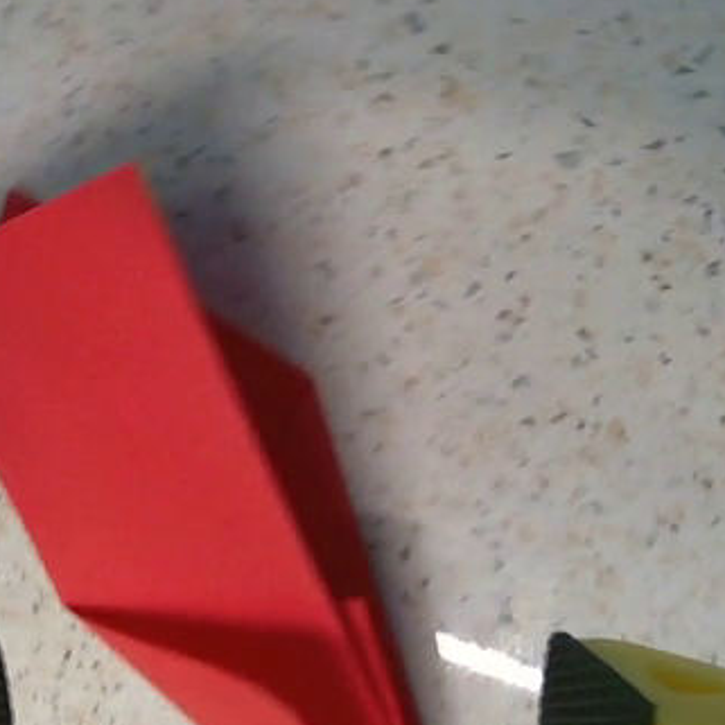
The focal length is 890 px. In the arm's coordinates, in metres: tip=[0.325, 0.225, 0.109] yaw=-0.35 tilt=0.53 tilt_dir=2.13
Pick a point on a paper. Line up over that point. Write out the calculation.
Paper: pixel (156, 446)
Spot straight below the gripper: (475, 457)
Error right in the picture: about -0.060 m
Error up in the picture: about 0.003 m
Picture right, in the arm's axes = (cos(yaw), sin(yaw)) = (cos(-0.35), sin(-0.35)) = (0.939, -0.343)
Picture up, in the arm's axes = (-sin(yaw), cos(yaw)) = (0.343, 0.939)
Move = error right * picture right + error up * picture up = -0.060 * (0.939, -0.343) + 0.003 * (0.343, 0.939) = (-0.055, 0.023) m
Target = tip + move = (0.325, 0.225) + (-0.055, 0.023) = (0.270, 0.248) m
Length of the move = sqrt((-0.055)^2 + 0.023^2) = 0.060 m
Lined up already (within 0.02 m)? 0.060 >= 0.02, so no
